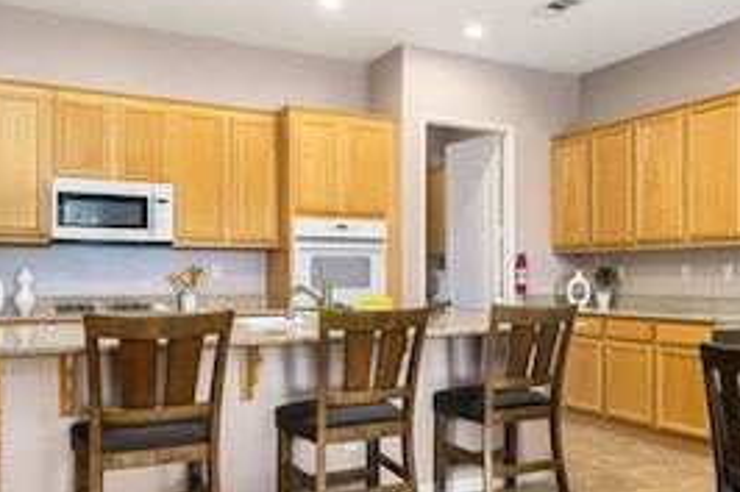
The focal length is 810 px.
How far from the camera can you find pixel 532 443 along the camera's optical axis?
4.22m

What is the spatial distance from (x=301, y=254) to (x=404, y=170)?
1.02 metres

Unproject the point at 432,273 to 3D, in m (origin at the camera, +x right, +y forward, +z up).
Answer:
(0.63, 7.72, -0.27)

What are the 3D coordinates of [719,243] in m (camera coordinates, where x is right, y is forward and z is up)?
(2.36, 5.17, 0.02)

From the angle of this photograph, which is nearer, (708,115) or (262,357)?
(262,357)

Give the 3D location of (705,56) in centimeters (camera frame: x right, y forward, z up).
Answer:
(248, 573, 140)

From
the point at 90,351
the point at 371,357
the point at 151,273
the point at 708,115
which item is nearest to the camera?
the point at 90,351

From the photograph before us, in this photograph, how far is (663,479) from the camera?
4.32m

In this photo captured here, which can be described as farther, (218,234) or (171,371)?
(218,234)

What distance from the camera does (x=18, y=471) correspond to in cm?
337

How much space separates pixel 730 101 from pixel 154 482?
13.4 ft

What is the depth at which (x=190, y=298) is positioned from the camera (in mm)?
5649

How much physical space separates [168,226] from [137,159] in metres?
0.50

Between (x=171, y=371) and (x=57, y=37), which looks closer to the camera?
(x=171, y=371)

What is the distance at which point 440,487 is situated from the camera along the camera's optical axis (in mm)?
4059

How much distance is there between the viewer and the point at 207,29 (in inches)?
247

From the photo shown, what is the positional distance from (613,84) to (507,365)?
3.73 meters

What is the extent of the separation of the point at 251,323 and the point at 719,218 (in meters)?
3.09

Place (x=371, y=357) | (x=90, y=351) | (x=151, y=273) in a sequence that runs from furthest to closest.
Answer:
(x=151, y=273) > (x=371, y=357) > (x=90, y=351)

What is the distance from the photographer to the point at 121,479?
3558 mm

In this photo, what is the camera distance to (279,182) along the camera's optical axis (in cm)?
632

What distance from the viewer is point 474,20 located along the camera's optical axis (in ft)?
18.9

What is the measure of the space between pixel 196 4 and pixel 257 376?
299 centimetres
